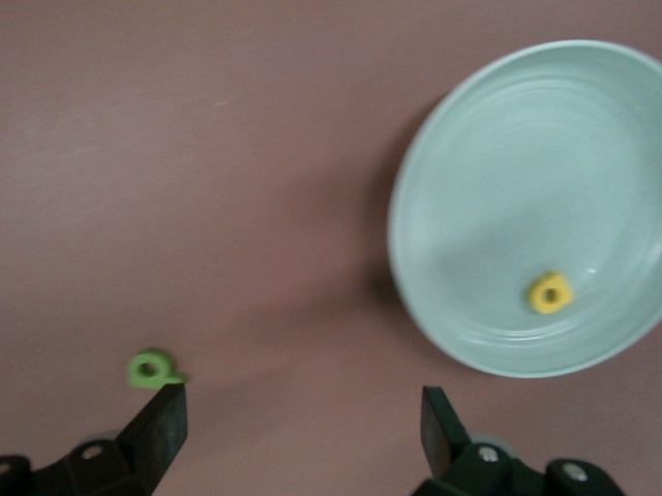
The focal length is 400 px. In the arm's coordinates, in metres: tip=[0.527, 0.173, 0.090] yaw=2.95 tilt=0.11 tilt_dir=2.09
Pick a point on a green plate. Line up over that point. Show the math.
Green plate: at (530, 176)
Going straight down, the gripper lands at: (304, 312)
Offset right in the image ≈ 0.142 m
Offset up in the image ≈ 0.085 m
Image right, in the arm's axes = (cos(yaw), sin(yaw)) = (cos(2.95), sin(2.95)) = (-0.982, 0.190)
Image up, in the arm's axes = (-sin(yaw), cos(yaw)) = (-0.190, -0.982)
Move = offset right × image right + offset up × image up = 0.142 × (-0.982, 0.190) + 0.085 × (-0.190, -0.982) = (-0.156, -0.056) m
Target = tip + move = (0.527, 0.173) + (-0.156, -0.056) = (0.371, 0.117) m
Length of the move = √((-0.156)² + (-0.056)²) = 0.166 m
Lined up to begin with (within 0.02 m)? 0.166 ≥ 0.02, so no
